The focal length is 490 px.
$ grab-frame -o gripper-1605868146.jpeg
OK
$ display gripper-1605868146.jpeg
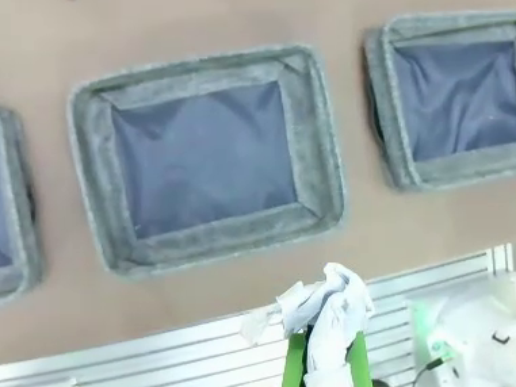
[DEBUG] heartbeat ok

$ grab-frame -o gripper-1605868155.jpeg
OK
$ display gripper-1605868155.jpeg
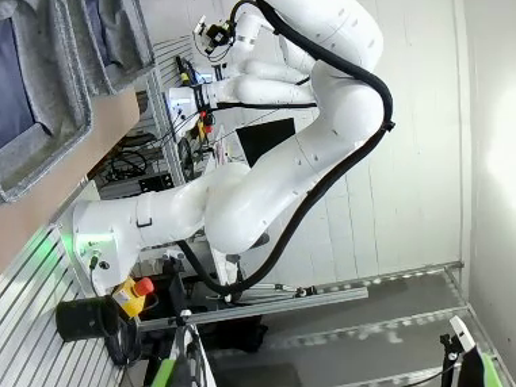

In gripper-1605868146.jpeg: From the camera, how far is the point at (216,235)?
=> 0.605 m
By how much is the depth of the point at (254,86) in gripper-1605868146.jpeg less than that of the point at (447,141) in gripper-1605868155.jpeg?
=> 3.157 m
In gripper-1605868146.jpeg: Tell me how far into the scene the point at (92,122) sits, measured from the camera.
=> 0.561 m
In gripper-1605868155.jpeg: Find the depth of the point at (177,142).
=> 2.129 m
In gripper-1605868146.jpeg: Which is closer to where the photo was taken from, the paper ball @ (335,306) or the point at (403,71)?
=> The paper ball @ (335,306)
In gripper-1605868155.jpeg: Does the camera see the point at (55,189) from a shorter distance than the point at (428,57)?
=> Yes
